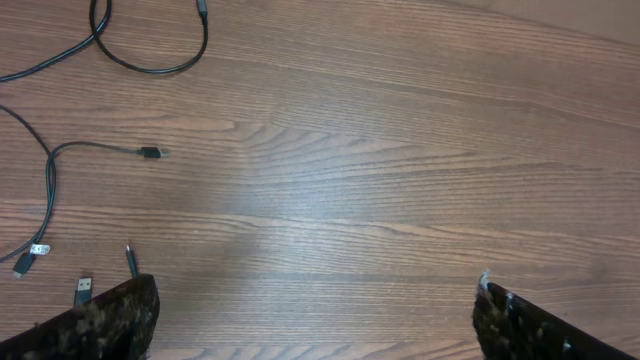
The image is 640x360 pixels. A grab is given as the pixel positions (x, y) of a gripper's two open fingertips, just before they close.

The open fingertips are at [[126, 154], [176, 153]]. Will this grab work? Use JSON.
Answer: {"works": true}

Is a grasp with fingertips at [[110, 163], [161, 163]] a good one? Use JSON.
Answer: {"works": false, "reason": "slips"}

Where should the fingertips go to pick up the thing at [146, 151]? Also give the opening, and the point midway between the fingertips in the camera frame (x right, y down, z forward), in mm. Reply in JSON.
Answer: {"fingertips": [[152, 141], [152, 166]], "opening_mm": 33, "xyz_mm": [-209, -33, 399]}

